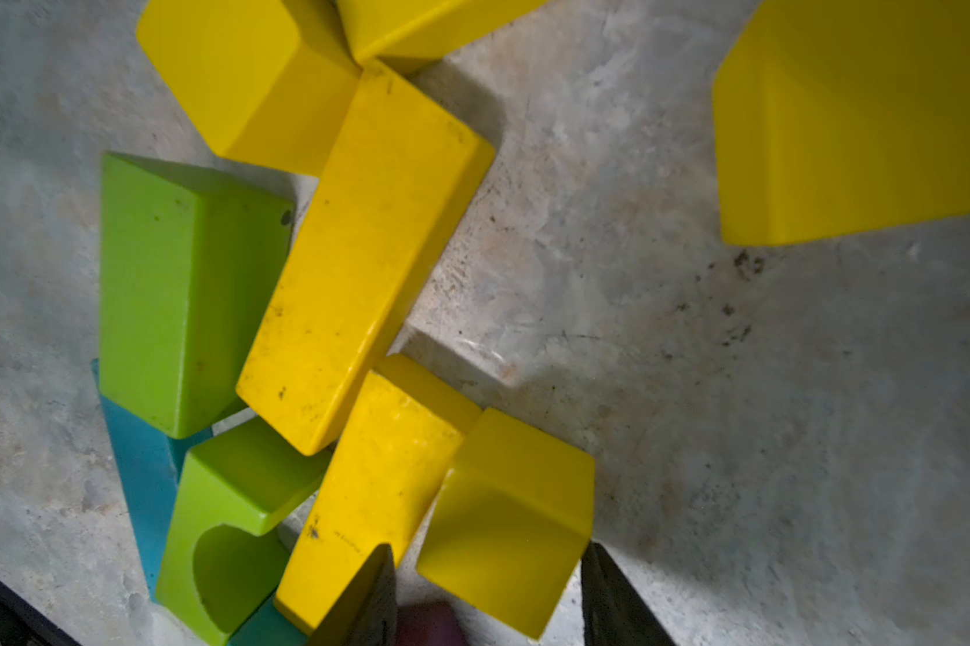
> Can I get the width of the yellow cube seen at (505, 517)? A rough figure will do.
3 centimetres.
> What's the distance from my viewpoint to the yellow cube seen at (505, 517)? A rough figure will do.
8 centimetres.
